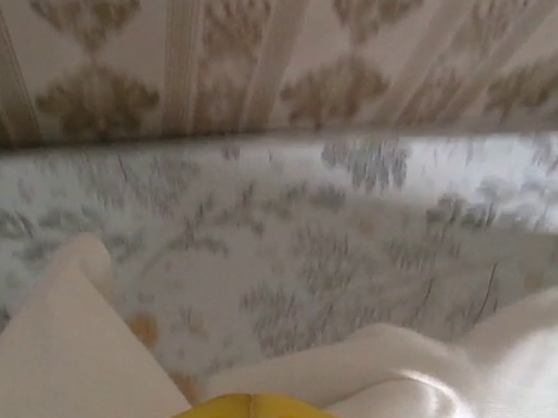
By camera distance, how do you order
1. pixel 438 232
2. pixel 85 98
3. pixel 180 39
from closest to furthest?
pixel 180 39, pixel 85 98, pixel 438 232

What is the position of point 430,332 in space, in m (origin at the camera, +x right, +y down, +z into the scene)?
(0.085, 0.070, 0.334)

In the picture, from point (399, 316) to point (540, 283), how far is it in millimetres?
96

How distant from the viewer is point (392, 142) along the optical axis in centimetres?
38.1

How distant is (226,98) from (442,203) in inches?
5.85

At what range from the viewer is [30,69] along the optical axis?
0.28 metres

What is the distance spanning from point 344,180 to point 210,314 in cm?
11.8

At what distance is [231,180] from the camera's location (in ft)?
1.13

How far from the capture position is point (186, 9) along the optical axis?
26.9cm

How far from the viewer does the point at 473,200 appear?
14.76 inches

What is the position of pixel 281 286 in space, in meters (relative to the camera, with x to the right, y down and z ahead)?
(0.001, 0.043, 0.326)

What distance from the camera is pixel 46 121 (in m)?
0.33

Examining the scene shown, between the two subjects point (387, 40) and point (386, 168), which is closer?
point (387, 40)

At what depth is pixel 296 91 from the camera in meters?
0.35

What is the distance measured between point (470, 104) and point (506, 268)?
116 mm

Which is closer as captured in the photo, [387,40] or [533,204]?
[387,40]

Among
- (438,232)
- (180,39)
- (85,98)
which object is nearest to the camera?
(180,39)

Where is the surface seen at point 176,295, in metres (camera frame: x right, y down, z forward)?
(-0.056, 0.047, 0.312)

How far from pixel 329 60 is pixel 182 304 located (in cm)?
15.8

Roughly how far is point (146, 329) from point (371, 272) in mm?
132

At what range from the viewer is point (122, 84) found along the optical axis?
310 mm

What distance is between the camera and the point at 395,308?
0.34 m

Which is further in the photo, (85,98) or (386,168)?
(386,168)
